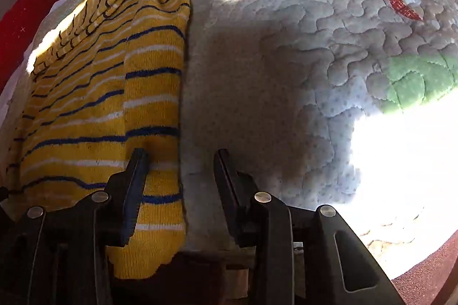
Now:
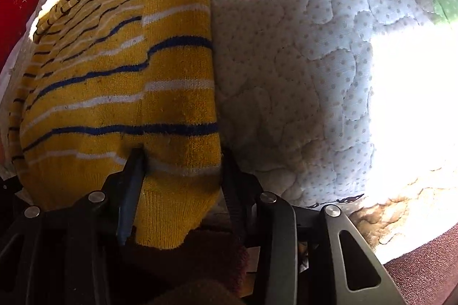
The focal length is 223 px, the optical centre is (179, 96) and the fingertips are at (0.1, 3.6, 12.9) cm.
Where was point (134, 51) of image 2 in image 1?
[117, 124]
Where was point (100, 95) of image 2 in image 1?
[90, 158]
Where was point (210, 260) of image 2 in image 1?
[191, 287]
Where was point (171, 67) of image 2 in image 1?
[145, 147]
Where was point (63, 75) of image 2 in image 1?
[60, 133]
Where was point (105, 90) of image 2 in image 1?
[94, 154]
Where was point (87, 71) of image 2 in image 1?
[79, 135]
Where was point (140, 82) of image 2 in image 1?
[122, 151]
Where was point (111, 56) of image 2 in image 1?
[99, 124]
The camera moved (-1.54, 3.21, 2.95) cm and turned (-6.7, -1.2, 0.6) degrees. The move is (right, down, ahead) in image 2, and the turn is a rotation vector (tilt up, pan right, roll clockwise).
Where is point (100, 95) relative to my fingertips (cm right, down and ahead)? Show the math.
Same point in image 1: (90, 158)
Lens distortion: too large to triangulate
Depth ≈ 14.6 cm
Right of the camera ≈ -5.4 cm
Down from the camera ≈ 0.0 cm
From the fingertips = (right, down, depth) - fingertips = (-5.4, 0.0, 14.6) - (0.1, 3.6, 12.9) = (-5.5, -3.6, 1.7) cm
Would closing now pinch that exact spot? no
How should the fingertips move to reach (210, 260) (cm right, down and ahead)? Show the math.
Same point in image 1: (191, 287)
Lens distortion: too large to triangulate
Depth ≈ 23.7 cm
Right of the camera ≈ 4.2 cm
Down from the camera ≈ 21.9 cm
From the fingertips = (right, down, depth) - fingertips = (4.2, 21.9, 23.7) - (0.1, 3.6, 12.9) = (4.1, 18.3, 10.8) cm
Would closing now pinch that exact spot? no
